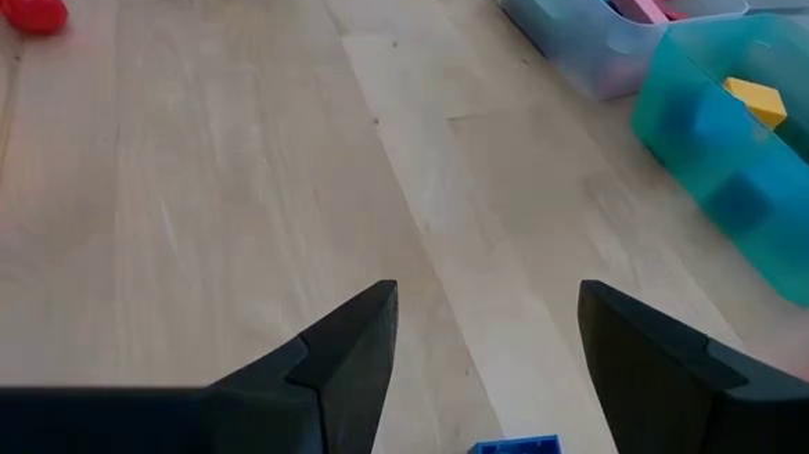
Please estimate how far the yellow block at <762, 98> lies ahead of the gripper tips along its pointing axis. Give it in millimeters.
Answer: 230 mm.
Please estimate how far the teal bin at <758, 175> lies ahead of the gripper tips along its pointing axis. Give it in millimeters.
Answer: 143 mm.
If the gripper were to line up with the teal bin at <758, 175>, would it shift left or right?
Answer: Right.
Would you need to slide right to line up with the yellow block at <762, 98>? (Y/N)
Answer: Y.
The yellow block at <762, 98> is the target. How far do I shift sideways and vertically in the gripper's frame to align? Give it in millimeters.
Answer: Right 212 mm, up 25 mm.
